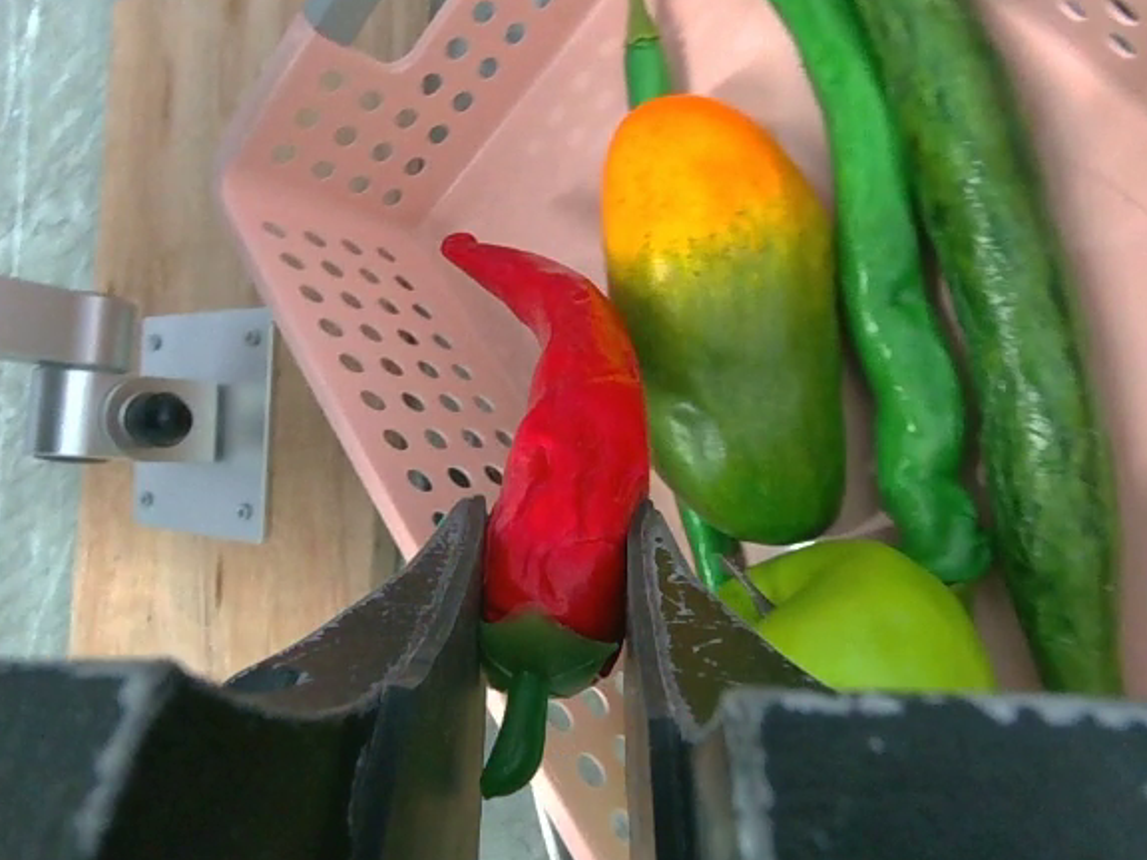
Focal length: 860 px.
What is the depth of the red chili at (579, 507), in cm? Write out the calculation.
Physical span ≈ 2.3 cm
Endpoints: (491, 514), (642, 503)
Span in the image = √((642 - 491)² + (514 - 503)²) = 151 px
Depth = focal length · physical span / span in the image = 860 · 2.3 / 151 = 13.1 cm
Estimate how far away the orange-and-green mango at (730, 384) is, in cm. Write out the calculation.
Physical span ≈ 11.6 cm
Endpoints: (705, 96), (744, 540)
Span in the image = √((744 - 705)² + (540 - 96)²) = 446 px
Depth = focal length · physical span / span in the image = 860 · 11.6 / 446 = 22.4 cm
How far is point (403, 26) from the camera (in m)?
0.311
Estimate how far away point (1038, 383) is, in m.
0.195
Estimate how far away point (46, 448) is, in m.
0.330
